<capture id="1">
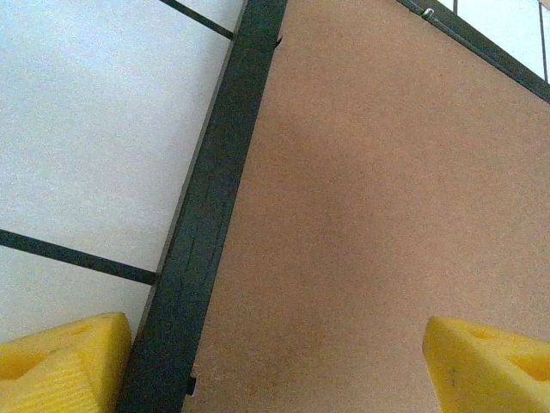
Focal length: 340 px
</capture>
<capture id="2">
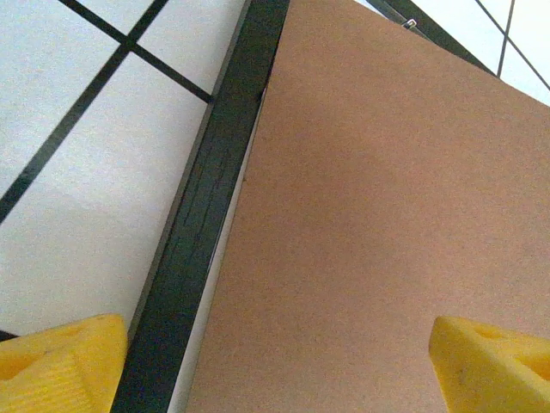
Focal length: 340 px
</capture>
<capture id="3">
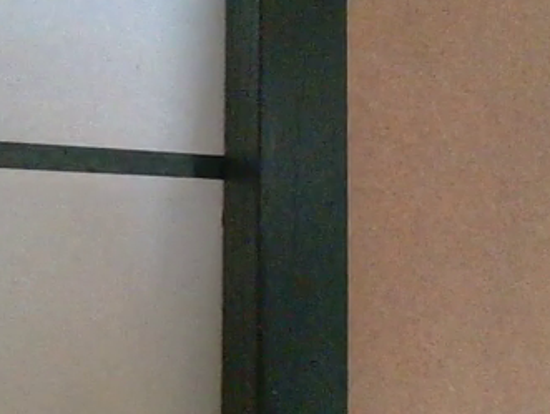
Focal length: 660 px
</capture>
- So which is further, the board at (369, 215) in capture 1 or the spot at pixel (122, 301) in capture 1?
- My answer is the board at (369, 215) in capture 1.
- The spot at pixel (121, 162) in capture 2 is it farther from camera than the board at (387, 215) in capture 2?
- no
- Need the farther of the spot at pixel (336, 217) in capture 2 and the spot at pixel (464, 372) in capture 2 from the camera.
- That's the spot at pixel (336, 217) in capture 2.
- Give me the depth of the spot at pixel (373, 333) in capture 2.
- It's about 154 mm away.
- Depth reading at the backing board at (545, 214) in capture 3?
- The backing board at (545, 214) in capture 3 sits about 137 mm away.
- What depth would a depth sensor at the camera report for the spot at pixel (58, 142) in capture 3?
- Depth: 99 mm.
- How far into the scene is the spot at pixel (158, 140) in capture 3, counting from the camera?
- Maybe 105 mm.
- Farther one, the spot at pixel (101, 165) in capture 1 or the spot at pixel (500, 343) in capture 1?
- My answer is the spot at pixel (101, 165) in capture 1.
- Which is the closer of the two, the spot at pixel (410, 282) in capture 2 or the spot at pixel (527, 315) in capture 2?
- The spot at pixel (410, 282) in capture 2 is closer to the camera.
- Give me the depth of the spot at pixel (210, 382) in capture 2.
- Somewhere near 118 mm.
